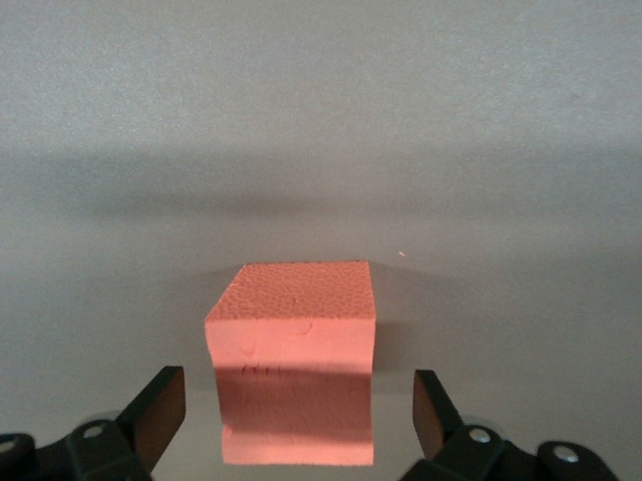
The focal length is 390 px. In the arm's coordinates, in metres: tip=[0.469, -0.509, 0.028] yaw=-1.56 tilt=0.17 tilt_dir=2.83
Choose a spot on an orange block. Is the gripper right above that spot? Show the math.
Orange block: pixel (292, 362)
Spot straight below the gripper: (299, 391)
Offset right in the image ~ 0.001 m
Offset up in the image ~ 0.029 m
Image right, in the arm's axes = (cos(yaw), sin(yaw)) = (cos(-1.56), sin(-1.56)) = (0.011, -1.000)
Image up, in the arm's axes = (-sin(yaw), cos(yaw)) = (1.000, 0.011)
Move = offset right * image right + offset up * image up = 0.001 * (0.011, -1.000) + 0.029 * (1.000, 0.011) = (0.029, -0.001) m
Goal = tip + move = (0.469, -0.509) + (0.029, -0.001) = (0.498, -0.510) m
Distance to move = sqrt(0.029**2 + (-0.001)**2) = 0.029 m
Lined up (within 0.02 m)? 0.029 >= 0.02, so no
